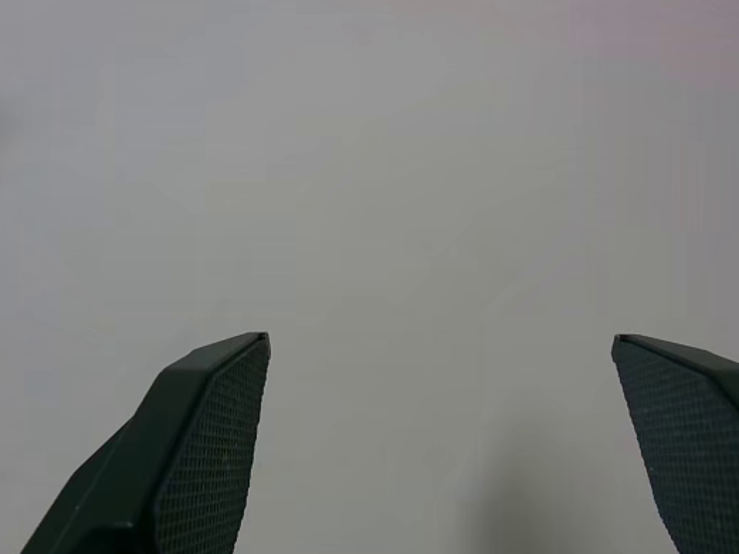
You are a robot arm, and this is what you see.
range to pixel column 534, row 499: 12.8 centimetres
pixel column 478, row 524 z distance from camera: 12.6 centimetres
direct distance pixel column 202, row 452–pixel column 704, row 379: 6.6 centimetres
